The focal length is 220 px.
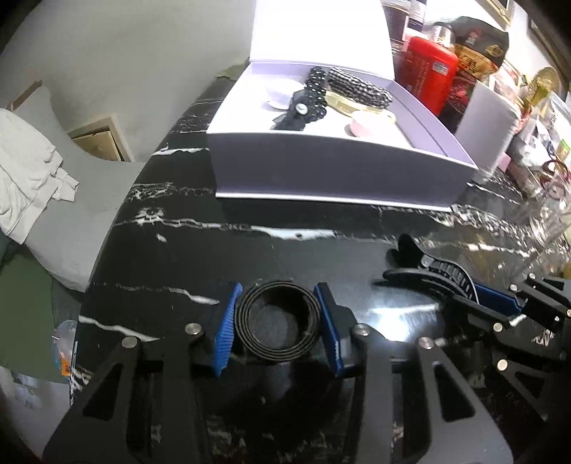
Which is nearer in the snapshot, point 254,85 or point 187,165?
point 187,165

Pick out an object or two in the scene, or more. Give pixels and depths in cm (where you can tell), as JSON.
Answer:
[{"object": "black lace bow", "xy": [300, 111]}, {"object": "red container", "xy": [427, 80], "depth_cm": 24.5}, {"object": "open white box", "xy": [339, 168], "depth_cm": 14.4}, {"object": "coiled black band", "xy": [277, 319]}, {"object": "black marble table", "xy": [214, 228], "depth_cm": 15.4}]

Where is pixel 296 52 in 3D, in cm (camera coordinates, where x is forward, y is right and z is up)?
(24.1, 2.7, 25.6)

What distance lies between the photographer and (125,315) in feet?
0.37

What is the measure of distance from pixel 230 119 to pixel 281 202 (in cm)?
8.6

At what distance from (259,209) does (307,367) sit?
11.4 centimetres

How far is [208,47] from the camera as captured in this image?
0.40 meters

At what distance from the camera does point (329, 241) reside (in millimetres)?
150

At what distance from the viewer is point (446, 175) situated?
13.7cm

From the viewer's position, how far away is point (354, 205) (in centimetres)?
16.9

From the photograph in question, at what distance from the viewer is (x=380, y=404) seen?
0.04 meters

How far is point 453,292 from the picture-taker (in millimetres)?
114

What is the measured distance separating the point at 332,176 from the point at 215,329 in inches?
4.88

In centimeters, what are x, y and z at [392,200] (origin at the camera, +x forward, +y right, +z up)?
(16.8, 9.8, 2.4)

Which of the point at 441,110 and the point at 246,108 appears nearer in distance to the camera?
the point at 246,108

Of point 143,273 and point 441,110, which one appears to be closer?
point 143,273

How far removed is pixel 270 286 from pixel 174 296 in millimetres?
68

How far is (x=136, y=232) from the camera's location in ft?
0.49
